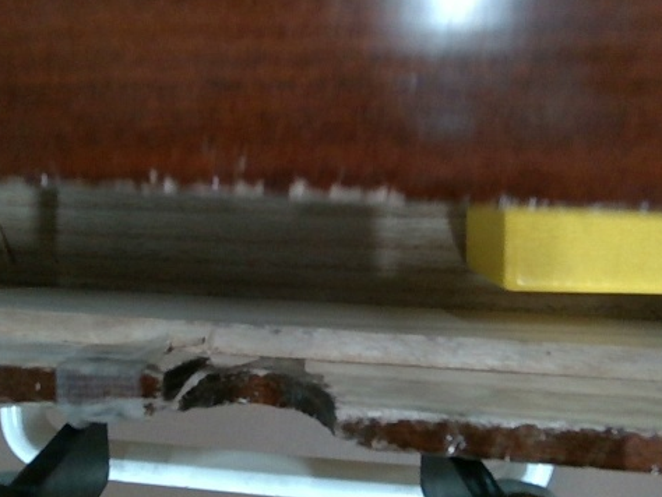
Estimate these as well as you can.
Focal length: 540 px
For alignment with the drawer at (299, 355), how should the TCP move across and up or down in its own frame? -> 1.0 cm right, then 3.8 cm up
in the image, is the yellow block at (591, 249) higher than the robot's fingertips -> Yes
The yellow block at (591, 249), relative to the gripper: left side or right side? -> Right
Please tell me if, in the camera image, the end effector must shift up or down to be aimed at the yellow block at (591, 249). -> Up
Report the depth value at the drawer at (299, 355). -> Around 12.4 cm
